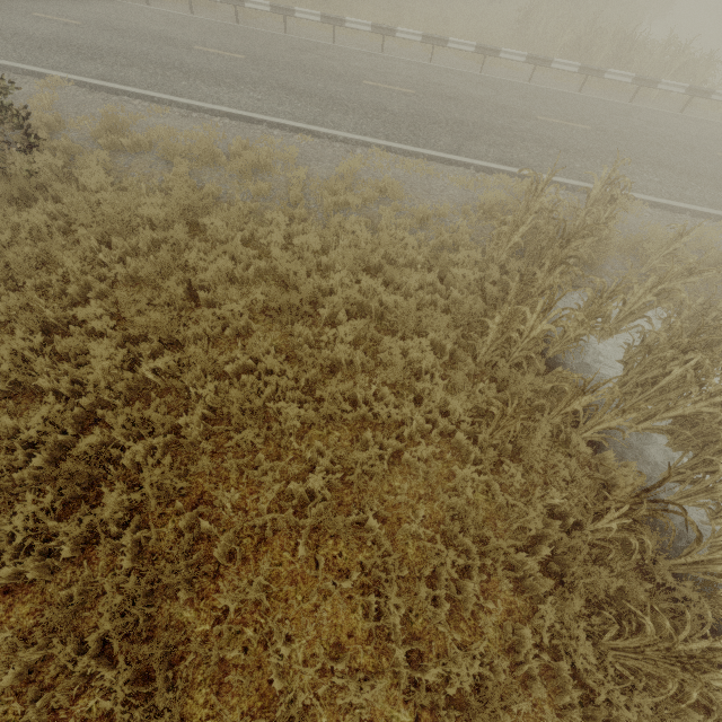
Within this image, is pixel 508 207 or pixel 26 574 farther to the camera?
pixel 508 207

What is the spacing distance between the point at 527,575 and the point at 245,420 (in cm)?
409

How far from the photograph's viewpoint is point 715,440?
550 cm

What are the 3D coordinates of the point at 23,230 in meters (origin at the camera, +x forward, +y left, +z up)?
(6.36, 5.95, 2.29)

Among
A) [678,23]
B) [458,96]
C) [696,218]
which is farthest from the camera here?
[678,23]

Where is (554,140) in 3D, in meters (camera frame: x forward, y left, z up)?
(10.95, -5.87, 6.69)

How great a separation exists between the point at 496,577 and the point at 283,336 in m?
4.67

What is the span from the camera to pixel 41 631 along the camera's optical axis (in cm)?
374

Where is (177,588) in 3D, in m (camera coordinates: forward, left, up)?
(3.97, 2.01, -2.50)

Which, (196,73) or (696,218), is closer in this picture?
(696,218)

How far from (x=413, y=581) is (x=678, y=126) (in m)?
17.3

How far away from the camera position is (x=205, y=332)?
19.7ft

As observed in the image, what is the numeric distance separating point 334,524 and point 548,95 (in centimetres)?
1642

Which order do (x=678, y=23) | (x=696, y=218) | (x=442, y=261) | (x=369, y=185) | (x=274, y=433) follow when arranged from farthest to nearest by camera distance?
(x=678, y=23) → (x=696, y=218) → (x=369, y=185) → (x=442, y=261) → (x=274, y=433)

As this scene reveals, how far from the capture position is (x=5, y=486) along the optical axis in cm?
430

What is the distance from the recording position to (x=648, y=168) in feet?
34.7

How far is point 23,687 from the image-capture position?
3.51m

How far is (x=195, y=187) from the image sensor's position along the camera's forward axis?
8000 millimetres

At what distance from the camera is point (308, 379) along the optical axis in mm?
5641

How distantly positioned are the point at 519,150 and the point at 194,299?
32.3 ft

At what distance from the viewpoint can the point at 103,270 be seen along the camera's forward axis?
631 centimetres

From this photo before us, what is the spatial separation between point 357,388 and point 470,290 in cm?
333
